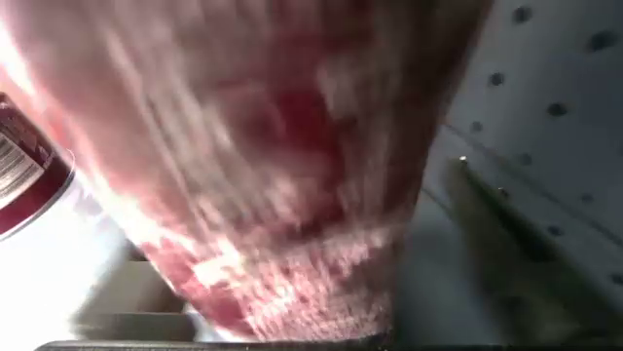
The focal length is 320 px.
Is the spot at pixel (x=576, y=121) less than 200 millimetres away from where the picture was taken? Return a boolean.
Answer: true
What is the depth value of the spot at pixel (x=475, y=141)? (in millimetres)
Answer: 148 millimetres from the camera.
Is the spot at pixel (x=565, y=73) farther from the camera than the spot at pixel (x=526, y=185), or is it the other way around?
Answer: The more distant is the spot at pixel (x=526, y=185).
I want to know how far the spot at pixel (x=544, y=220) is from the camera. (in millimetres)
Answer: Roughly 133 millimetres from the viewpoint.
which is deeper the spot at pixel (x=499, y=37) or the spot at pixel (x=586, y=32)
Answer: The spot at pixel (x=499, y=37) is farther.
